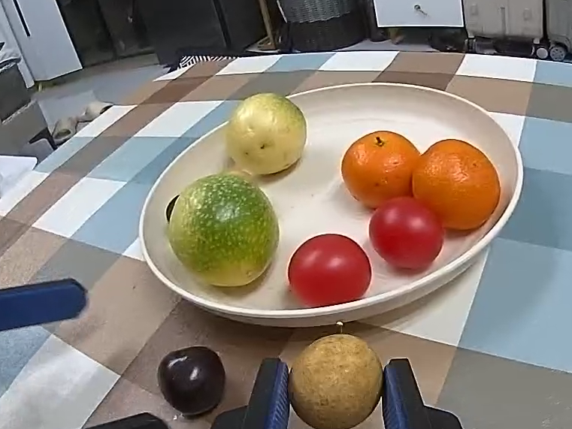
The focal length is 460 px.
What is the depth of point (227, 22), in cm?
220.3
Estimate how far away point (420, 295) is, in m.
0.17
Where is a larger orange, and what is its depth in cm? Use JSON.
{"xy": [455, 179], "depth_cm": 18.7}
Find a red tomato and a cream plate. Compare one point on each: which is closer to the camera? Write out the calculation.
Red tomato: at (331, 267), depth ≈ 17.3 cm
Cream plate: at (310, 199), depth ≈ 25.0 cm
Comparison: 17.3 < 25.0
Closer to the camera: red tomato
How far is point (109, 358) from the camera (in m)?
0.20
